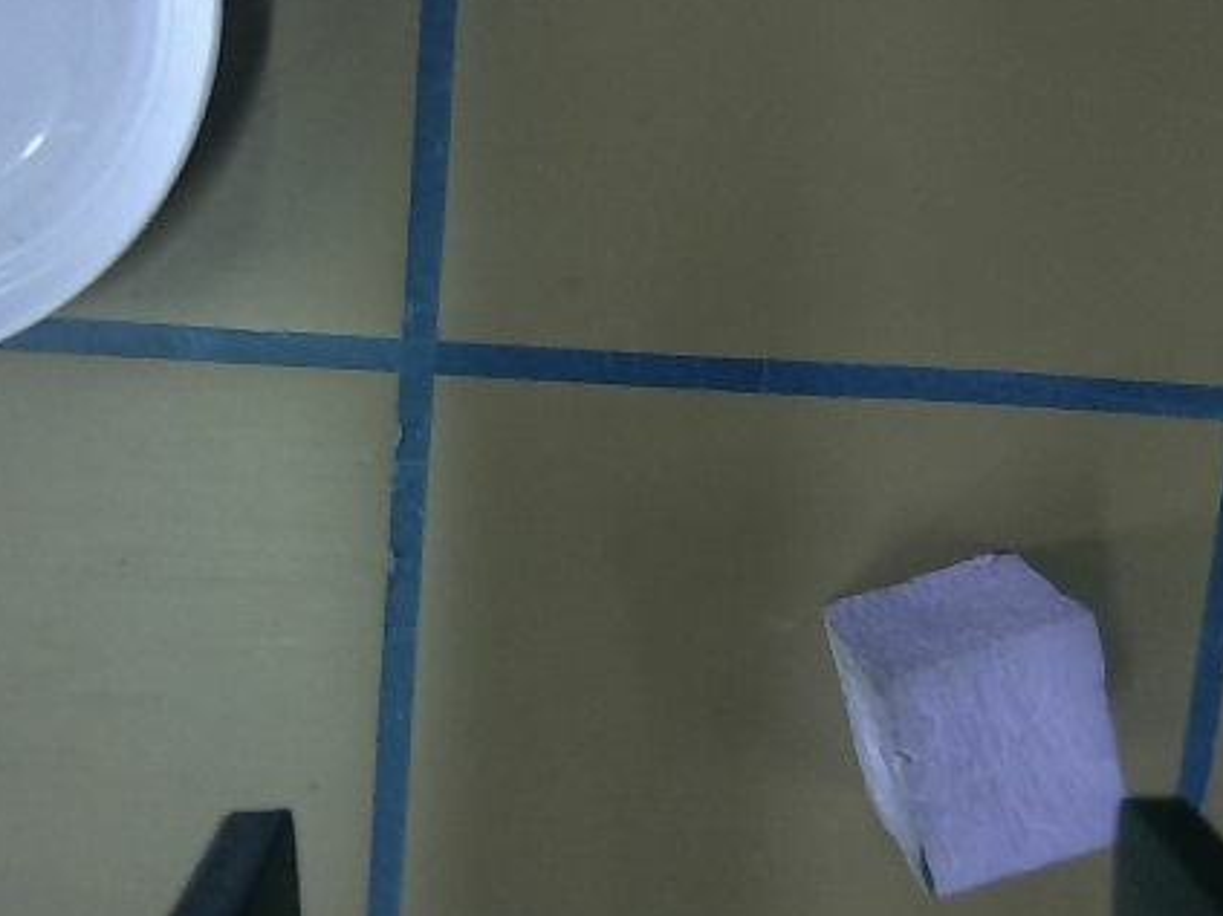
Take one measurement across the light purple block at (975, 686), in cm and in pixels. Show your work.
Physical span ≈ 8.1 cm
Opposite edges: (940, 572), (1032, 868)
Span in the image = √((1032 - 940)² + (868 - 572)²) = 310 px
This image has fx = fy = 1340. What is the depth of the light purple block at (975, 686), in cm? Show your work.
Distance from the camera = focal length · physical span / span in the image = 1340 · 8.1 / 310 = 35.0 cm
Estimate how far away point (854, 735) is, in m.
0.39
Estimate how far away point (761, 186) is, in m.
0.37
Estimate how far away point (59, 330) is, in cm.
36.9
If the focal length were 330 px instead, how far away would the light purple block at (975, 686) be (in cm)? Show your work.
Distance from the camera = focal length · physical span / span in the image = 330 · 8.1 / 310 = 8.6 cm
